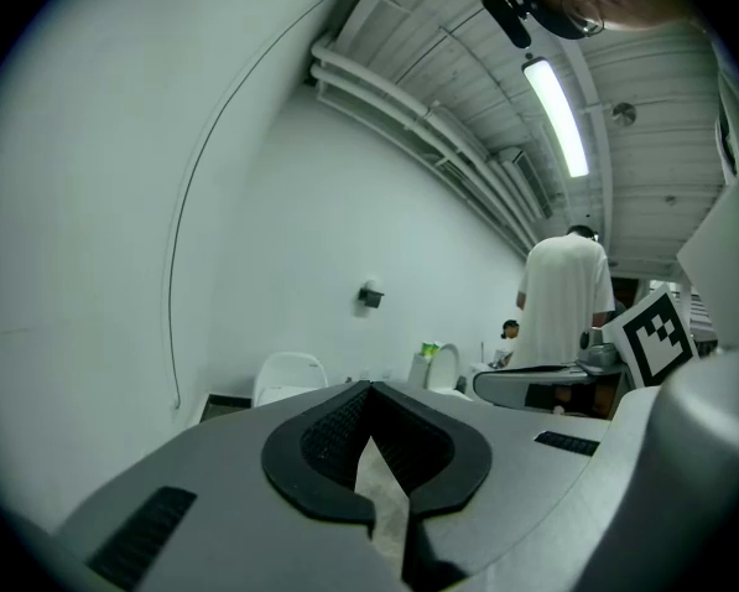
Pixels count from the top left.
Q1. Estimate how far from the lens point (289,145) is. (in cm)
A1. Roughly 107.5 cm.

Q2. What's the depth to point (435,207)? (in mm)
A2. Looks like 1815 mm.

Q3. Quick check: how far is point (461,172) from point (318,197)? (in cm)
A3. The distance is about 158.2 cm.

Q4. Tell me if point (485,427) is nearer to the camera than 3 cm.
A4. No.

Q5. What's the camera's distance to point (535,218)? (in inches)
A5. Estimated at 79.0 in.

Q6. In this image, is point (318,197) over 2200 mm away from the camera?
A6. No.

